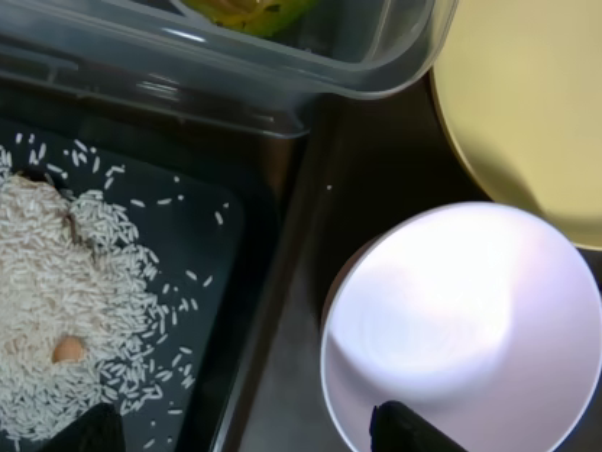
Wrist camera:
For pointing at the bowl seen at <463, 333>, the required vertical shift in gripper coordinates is down.
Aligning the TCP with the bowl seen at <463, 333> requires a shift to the right.
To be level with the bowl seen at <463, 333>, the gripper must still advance 0.123 m.
